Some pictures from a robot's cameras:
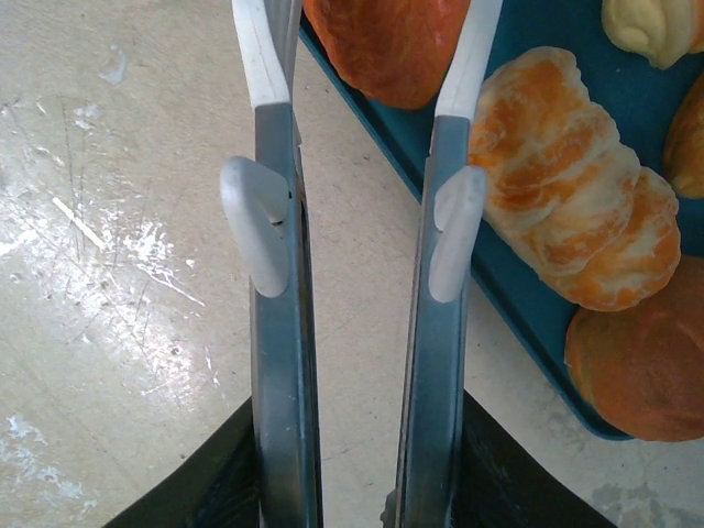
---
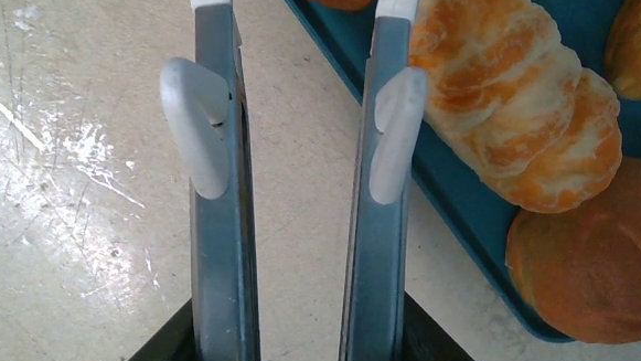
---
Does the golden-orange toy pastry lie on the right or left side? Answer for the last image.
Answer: right
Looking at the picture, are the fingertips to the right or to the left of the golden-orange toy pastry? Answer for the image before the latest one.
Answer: left
